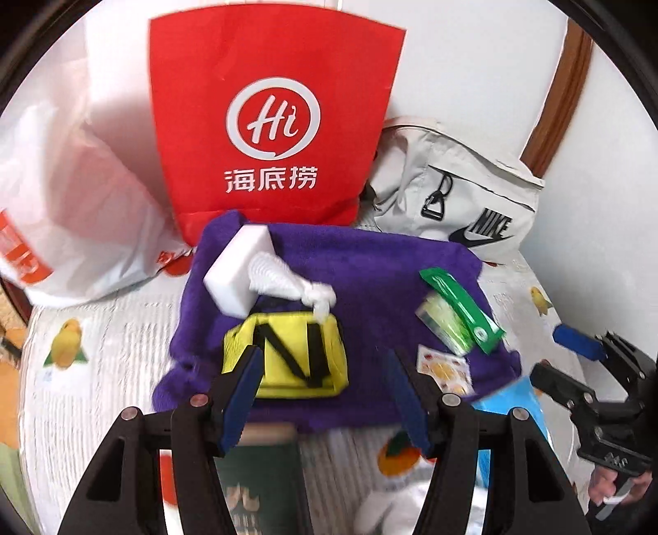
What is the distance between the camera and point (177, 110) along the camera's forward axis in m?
0.152

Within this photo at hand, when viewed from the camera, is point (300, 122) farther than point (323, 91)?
Yes

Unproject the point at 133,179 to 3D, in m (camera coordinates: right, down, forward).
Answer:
(-0.200, -0.111, 0.189)

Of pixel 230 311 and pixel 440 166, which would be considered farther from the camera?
pixel 440 166

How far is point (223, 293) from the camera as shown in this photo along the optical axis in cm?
20.7

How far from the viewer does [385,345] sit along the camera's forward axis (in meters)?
0.248

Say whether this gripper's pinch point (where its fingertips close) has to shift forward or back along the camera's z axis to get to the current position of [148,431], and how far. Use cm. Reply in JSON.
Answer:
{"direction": "back", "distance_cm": 7.2}

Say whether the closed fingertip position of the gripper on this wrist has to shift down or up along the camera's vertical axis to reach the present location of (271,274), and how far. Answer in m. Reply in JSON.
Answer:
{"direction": "up", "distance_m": 0.045}

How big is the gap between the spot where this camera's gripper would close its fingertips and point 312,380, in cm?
7.9

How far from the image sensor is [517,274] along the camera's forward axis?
389 millimetres

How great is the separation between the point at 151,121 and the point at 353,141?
0.262 m

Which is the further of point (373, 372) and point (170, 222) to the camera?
point (170, 222)

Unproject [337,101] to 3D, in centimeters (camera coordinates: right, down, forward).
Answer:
(1.1, -16.9, 18.7)

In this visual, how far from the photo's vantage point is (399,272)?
31.1 cm

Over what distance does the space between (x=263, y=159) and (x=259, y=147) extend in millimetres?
15

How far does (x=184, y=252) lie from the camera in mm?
278

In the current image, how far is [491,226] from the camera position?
30.9cm

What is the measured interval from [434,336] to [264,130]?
0.908 feet

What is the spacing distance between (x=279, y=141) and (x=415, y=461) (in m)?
0.328

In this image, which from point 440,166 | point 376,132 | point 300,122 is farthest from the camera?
point 440,166

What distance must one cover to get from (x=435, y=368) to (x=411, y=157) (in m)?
0.240

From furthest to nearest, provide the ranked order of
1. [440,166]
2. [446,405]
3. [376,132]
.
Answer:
[440,166]
[376,132]
[446,405]

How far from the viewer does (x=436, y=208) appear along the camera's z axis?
0.293m

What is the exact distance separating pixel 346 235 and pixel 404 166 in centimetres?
11.5

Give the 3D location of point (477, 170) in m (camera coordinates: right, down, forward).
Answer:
(0.203, -0.153, 0.266)

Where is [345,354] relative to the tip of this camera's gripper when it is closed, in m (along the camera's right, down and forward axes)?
(0.018, 0.025, 0.083)

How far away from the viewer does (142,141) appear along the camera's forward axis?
9.09 inches
